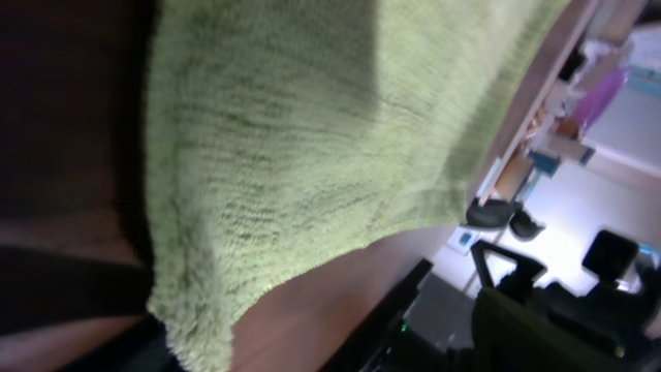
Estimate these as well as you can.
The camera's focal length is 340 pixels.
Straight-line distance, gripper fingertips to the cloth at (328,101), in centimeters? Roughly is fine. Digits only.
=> 6
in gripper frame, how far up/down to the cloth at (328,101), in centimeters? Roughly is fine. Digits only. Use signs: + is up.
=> 5
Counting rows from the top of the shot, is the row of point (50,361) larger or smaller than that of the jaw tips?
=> larger
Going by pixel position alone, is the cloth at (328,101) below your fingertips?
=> no
